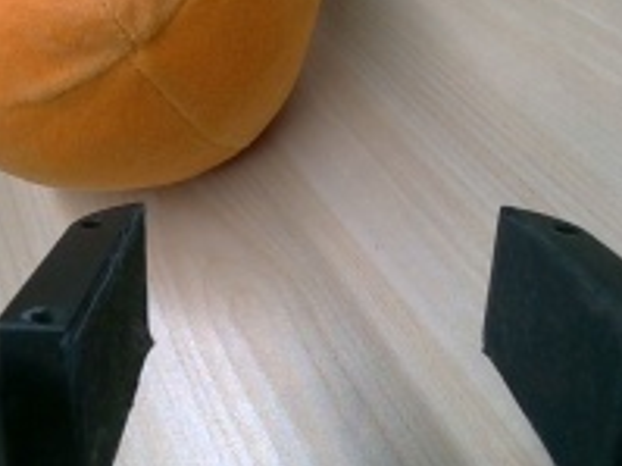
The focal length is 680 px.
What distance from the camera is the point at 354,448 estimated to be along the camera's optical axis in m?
0.160

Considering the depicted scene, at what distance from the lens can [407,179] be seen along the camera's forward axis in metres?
0.191

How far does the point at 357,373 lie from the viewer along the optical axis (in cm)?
16.9

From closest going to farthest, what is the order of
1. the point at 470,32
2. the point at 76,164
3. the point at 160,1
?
the point at 160,1, the point at 76,164, the point at 470,32

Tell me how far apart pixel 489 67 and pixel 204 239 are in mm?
97

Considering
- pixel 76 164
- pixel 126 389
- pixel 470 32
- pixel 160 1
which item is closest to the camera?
pixel 126 389

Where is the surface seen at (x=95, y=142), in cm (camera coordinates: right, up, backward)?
(-5.1, 2.1, -15.5)

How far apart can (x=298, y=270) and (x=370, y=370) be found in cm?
3.5

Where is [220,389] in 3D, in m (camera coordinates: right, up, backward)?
(-0.024, -0.040, -0.176)

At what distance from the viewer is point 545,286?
91 millimetres

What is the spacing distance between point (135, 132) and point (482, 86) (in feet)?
0.334

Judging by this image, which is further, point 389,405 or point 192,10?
point 389,405

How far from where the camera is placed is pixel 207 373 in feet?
0.588

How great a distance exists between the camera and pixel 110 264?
0.279 ft

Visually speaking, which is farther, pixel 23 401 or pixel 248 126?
pixel 248 126

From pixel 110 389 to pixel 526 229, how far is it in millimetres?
59

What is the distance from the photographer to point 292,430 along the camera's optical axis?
0.545ft

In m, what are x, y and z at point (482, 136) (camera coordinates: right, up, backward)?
(0.047, 0.027, -0.191)

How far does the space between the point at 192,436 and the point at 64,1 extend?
0.355 feet

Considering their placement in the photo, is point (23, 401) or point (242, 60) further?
point (242, 60)

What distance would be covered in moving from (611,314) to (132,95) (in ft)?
0.355

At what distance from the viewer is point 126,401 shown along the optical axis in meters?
0.090

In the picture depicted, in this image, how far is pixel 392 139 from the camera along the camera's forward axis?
199mm
